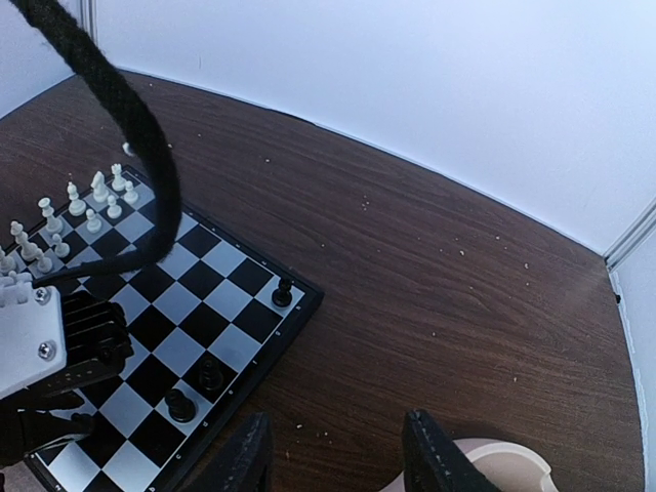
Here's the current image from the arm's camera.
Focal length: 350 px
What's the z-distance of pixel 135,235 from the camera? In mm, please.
301 mm.
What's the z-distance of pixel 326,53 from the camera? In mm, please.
487 mm.
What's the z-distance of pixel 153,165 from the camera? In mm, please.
69 mm.
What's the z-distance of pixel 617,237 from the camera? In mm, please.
523 mm.
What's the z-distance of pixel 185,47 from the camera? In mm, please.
531 mm.
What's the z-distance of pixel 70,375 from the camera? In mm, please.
99 mm.
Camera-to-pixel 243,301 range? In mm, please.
287 mm.
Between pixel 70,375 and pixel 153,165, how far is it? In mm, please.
95 mm.
